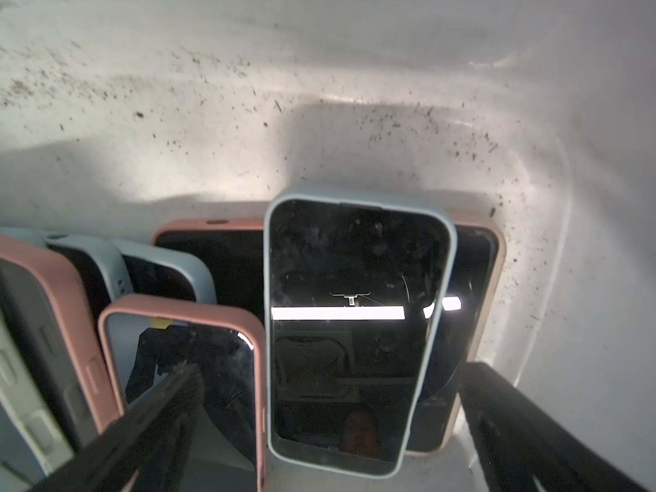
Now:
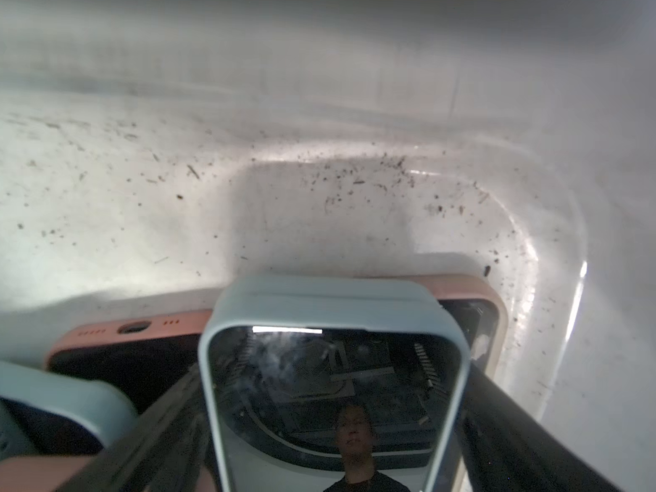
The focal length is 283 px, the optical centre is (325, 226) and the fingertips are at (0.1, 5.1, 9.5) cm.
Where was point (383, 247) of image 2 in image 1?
[409, 181]
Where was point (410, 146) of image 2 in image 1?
[438, 98]
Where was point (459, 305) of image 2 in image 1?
[466, 231]
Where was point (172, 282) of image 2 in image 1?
[248, 192]
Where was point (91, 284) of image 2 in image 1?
[191, 187]
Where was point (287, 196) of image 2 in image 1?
[342, 131]
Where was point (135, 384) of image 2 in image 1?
[214, 266]
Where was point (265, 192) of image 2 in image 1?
[326, 126]
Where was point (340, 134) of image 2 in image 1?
[387, 83]
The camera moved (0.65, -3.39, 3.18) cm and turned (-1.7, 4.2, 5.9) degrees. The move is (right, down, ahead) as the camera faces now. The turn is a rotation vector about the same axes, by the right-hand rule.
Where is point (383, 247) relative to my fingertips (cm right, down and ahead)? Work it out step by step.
Match in image 1: (409, 181)
Lens distortion: small
Corrected for the turn = (409, 181) rotated by (1.7, -4.2, -5.9) degrees = (382, 166)
Parallax in y = 166 - 247 = -81 px
Pixels from centre = 166 - 226 = -60 px
Depth = (focal length × move down - pixels from centre × move ahead) / parallax = (283 × (-3.39) - (-60) × 3.18) / (-81) = (-959.37 - (-190.8)) / (-81) = -768.57 / (-81) = 9.5 cm
Right of the camera = (x - centre x) × depth / focal length = (383 - 325) × 9.5 / 283 = 1.9 cm
Down from the camera = (y - centre y) × depth / focal length = (247 - 226) × 9.5 / 283 = 0.7 cm
From the fingertips = (right, down, depth) - fingertips = (1.9, 0.7, 9.5) - (0.1, 5.1, 9.5) = (1.8, -4.4, 0.0) cm
Is that point where the fingertips would close? no
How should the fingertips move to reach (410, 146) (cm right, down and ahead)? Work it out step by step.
Match in image 1: (438, 98)
Lens distortion: small, but non-square pixels can throw off triangulation
Depth ≈ 8.8 cm
Right of the camera ≈ 2.6 cm
Down from the camera ≈ -2.3 cm
From the fingertips = (right, down, depth) - fingertips = (2.6, -2.3, 8.8) - (0.1, 5.1, 9.5) = (2.5, -7.4, -0.7) cm
Is that point where the fingertips would close? no
